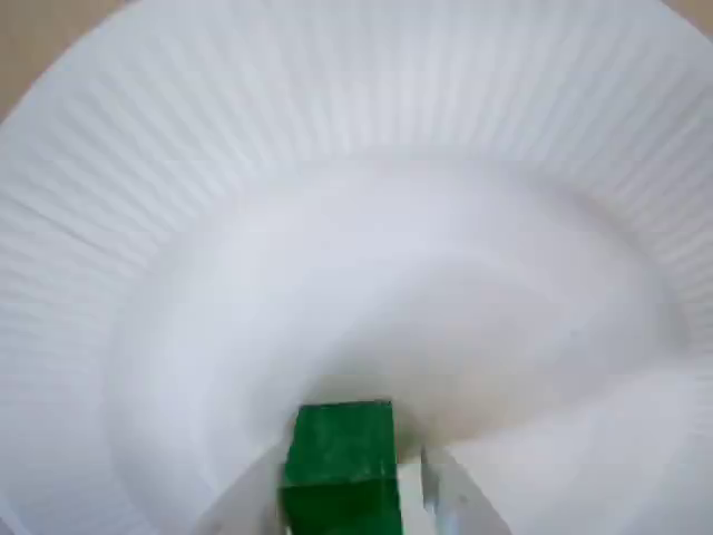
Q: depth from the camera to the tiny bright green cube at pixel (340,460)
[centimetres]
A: 7.6 cm.
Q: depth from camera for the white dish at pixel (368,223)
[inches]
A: 3.0 in.
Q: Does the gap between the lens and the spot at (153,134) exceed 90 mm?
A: No.
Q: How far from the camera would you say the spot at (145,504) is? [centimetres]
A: 9.6 cm.
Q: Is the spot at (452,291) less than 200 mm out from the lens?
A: Yes.
